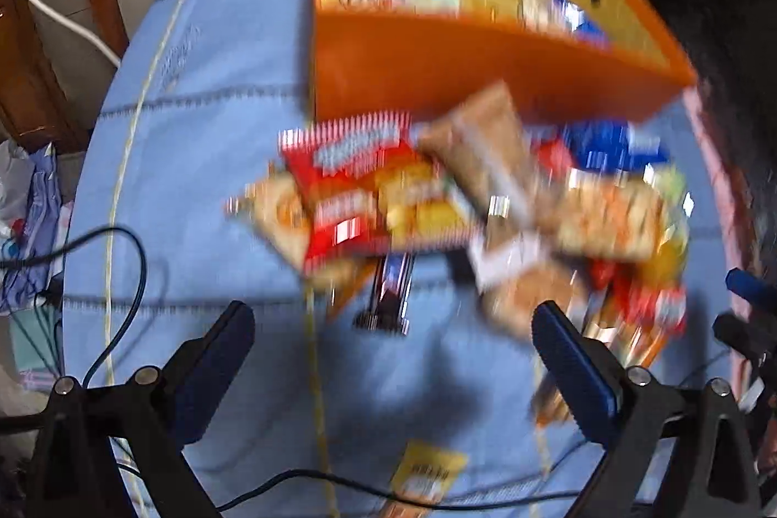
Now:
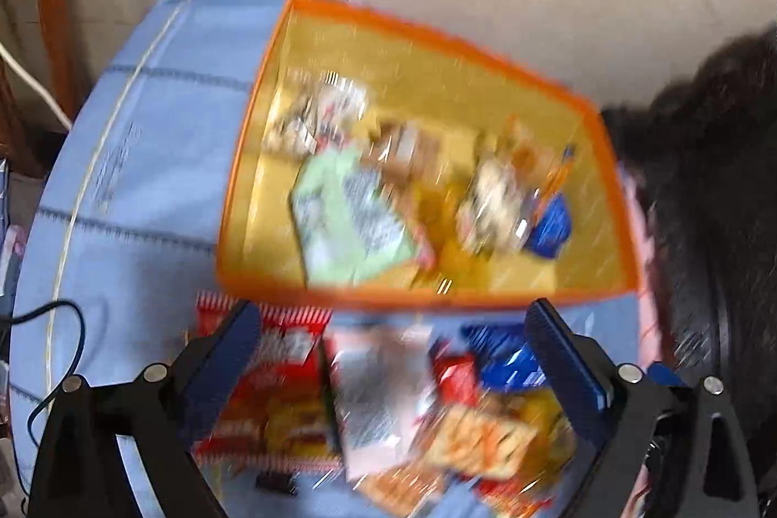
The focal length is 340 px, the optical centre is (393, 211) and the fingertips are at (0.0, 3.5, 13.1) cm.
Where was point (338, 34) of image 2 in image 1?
out of view
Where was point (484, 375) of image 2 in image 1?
[579, 158]
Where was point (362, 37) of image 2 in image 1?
out of view
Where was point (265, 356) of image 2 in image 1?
[359, 147]
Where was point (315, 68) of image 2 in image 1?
out of view
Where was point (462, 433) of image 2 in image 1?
[586, 205]
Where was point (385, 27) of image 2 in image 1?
out of view
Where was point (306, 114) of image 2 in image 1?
out of view
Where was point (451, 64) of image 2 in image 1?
out of view
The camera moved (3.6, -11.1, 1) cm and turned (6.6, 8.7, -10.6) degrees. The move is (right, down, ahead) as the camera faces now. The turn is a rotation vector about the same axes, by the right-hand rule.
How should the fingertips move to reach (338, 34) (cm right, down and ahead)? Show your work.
In image 1: out of view, so can't triangulate
Depth: about 25.0 cm
Right of the camera: about -4.5 cm
Down from the camera: about -14.6 cm
From the fingertips = (right, down, depth) - fingertips = (-4.5, -14.6, 25.0) - (0.0, 3.5, 13.1) = (-4.5, -18.1, 11.9) cm
If I closed now, would that point be between the fingertips? no
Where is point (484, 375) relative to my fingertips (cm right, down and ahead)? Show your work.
In image 1: (579, 158)
Lens distortion: too large to triangulate
Depth: about 22.2 cm
Right of the camera: about 6.6 cm
Down from the camera: about 12.0 cm
From the fingertips = (right, down, depth) - fingertips = (6.6, 12.0, 22.2) - (0.0, 3.5, 13.1) = (6.6, 8.5, 9.1) cm
If I closed now, would that point be between the fingertips? no
